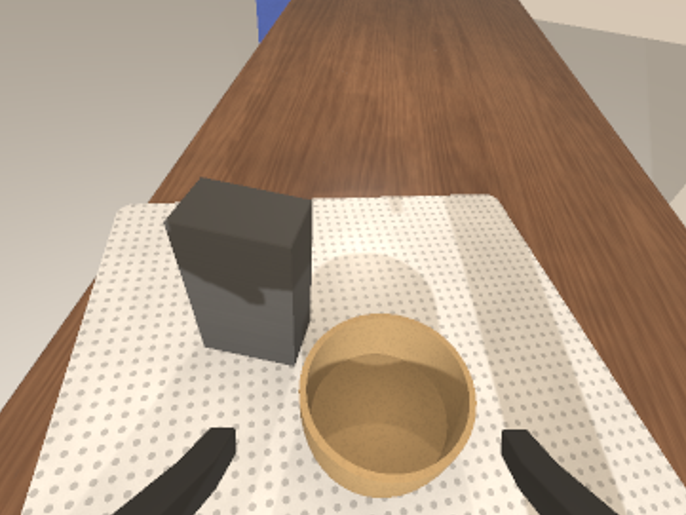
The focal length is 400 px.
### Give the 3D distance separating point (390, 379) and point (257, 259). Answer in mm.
129 mm

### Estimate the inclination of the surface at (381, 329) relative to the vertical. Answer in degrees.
2 deg

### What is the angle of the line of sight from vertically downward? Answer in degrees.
44 deg

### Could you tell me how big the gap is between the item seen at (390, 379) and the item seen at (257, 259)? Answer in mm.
16 mm

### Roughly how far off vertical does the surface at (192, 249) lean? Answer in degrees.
0 deg

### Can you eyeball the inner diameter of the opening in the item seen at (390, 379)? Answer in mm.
94 mm

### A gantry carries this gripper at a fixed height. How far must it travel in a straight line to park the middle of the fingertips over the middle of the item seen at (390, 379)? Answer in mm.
60 mm

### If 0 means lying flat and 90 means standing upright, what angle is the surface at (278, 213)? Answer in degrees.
0 deg

